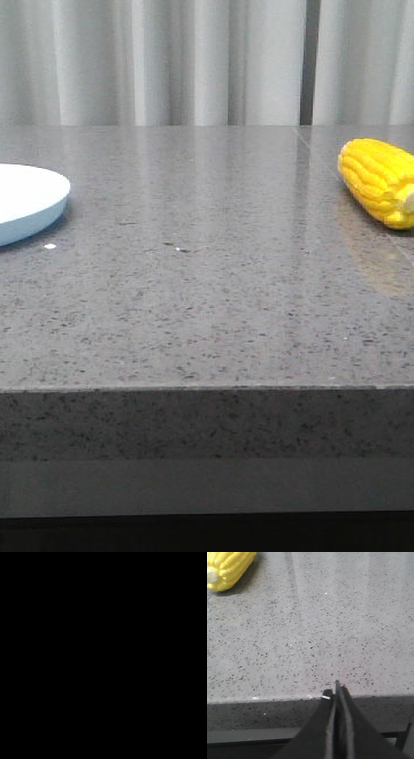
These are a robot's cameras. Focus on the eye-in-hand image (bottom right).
Determine if the end effector, advanced 370 mm along its pointing direction, would still be short of the corn at (226, 564).
Answer: no
Is the gripper more to the left than the corn at (226, 564) is?
Answer: no
The corn at (226, 564) relative to the end effector axis, up/down, as seen from the wrist camera?
Answer: up by 66 mm
